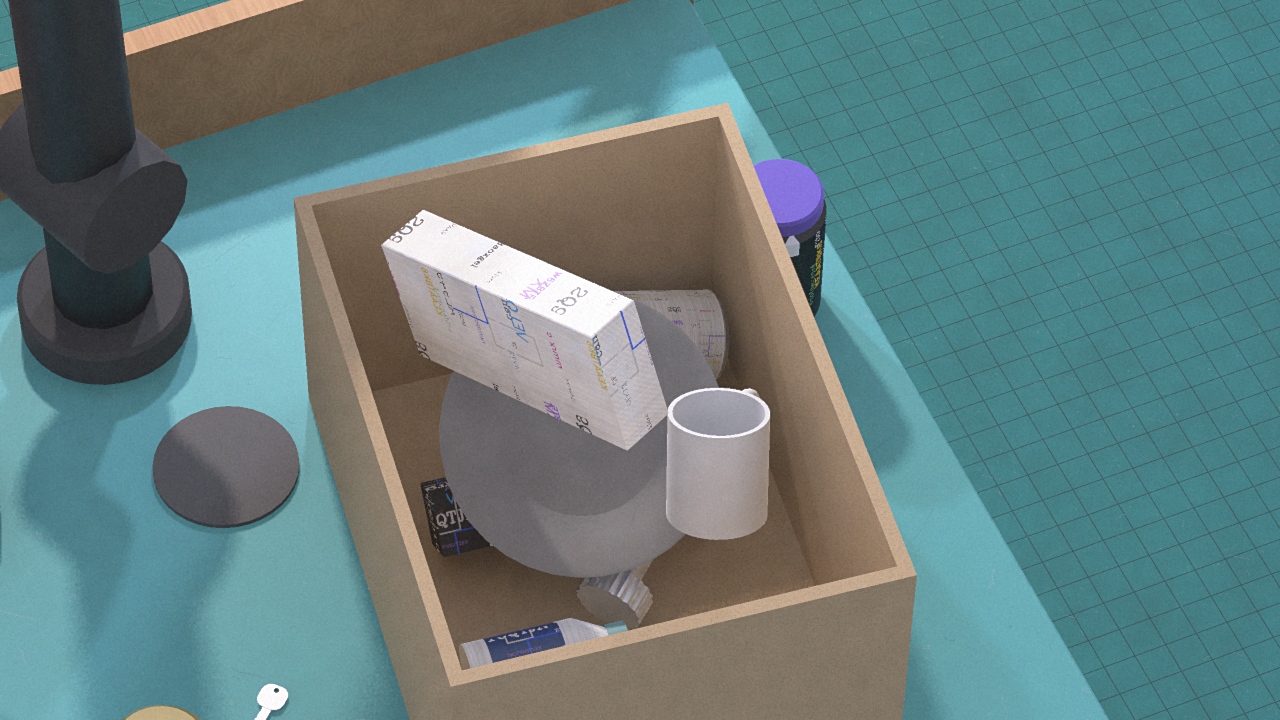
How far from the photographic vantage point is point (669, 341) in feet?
10.195

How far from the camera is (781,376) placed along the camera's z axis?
10.232 ft

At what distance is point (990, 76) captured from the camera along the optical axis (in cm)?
442.3

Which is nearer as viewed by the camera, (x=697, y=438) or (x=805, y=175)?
(x=697, y=438)

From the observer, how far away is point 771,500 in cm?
320.6

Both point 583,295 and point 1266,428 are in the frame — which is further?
point 1266,428

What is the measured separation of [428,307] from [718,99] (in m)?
0.459

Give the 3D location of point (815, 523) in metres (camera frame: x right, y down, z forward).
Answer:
(0.117, 0.109, 3.117)

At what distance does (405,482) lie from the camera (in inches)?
126.44

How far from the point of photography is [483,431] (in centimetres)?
310.7

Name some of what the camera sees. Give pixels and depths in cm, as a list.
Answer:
- mug (717, 463): 301.4 cm
- box (526, 329): 296.6 cm

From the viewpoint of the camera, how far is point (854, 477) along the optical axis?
2972 millimetres

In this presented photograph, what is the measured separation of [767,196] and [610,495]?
249 millimetres

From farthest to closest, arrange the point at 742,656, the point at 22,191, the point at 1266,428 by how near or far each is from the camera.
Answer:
the point at 1266,428 → the point at 22,191 → the point at 742,656

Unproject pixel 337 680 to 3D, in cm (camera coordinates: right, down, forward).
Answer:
(-20.2, 21.4, 311.7)

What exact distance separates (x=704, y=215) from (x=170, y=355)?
1.278 ft

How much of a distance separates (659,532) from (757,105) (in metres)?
1.349

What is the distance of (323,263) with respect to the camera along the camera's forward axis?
3050 mm
